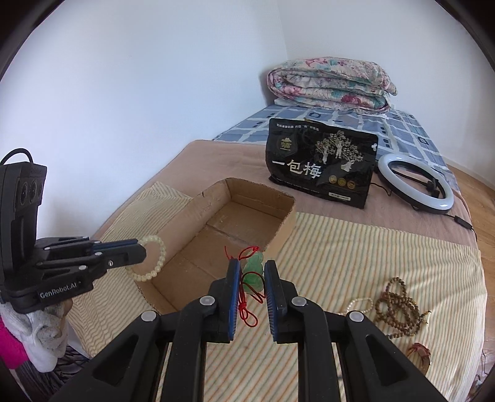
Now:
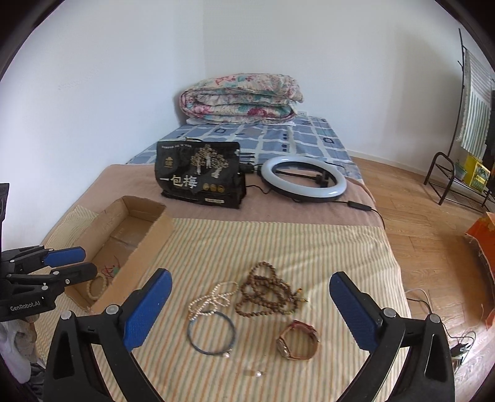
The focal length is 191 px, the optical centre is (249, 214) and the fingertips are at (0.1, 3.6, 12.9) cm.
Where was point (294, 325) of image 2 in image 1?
[416, 348]
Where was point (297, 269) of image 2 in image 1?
[421, 288]
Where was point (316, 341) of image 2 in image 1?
[427, 364]
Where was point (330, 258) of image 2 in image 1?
[446, 279]
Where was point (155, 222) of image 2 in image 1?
[287, 217]
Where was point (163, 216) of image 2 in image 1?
[293, 210]
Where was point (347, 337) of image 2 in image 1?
[445, 359]
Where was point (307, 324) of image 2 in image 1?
[425, 347]
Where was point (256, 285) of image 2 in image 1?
[391, 304]
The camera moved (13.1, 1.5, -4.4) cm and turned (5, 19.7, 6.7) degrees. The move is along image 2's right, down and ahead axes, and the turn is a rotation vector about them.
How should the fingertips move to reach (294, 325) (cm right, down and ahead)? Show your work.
Match in image 1: (416, 348)
Lens distortion: too large to triangulate
Depth ≈ 22.9 cm
Right of the camera ≈ 6.3 cm
Down from the camera ≈ 15.5 cm
From the fingertips = (right, down, depth) - fingertips = (6.3, 15.5, 22.9) - (0.1, 3.6, 12.9) = (6.2, 11.9, 10.0) cm
Would the fingertips close on that exact spot? no
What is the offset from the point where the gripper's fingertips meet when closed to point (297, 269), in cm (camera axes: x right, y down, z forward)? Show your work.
Match in image 1: (421, 288)
Lens distortion: too large to triangulate
Depth ≈ 31.5 cm
Right of the camera ≈ 8.3 cm
Down from the camera ≈ 9.5 cm
From the fingertips = (right, down, depth) - fingertips = (8.3, 9.5, 31.5) - (0.1, 3.6, 12.9) = (8.2, 5.9, 18.6) cm
Would the fingertips close on that exact spot? no
